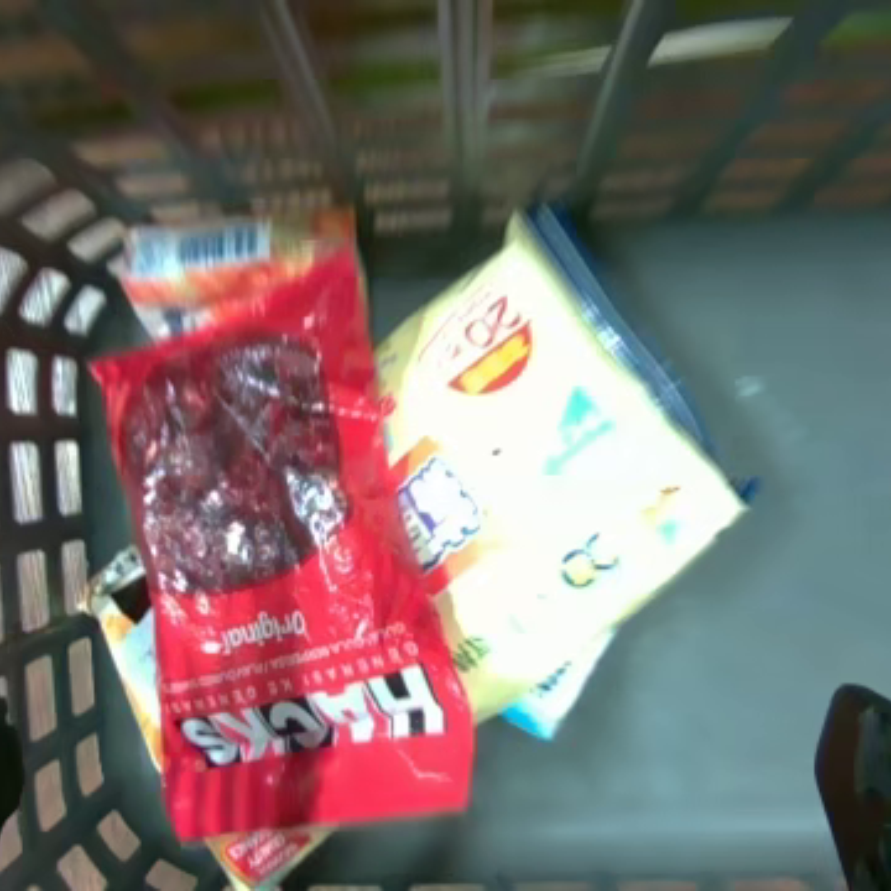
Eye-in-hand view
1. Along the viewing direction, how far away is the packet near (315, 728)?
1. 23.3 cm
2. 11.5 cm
1
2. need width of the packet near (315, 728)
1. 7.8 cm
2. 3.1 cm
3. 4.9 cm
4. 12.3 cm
1
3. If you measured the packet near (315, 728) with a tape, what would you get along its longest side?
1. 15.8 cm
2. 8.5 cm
1
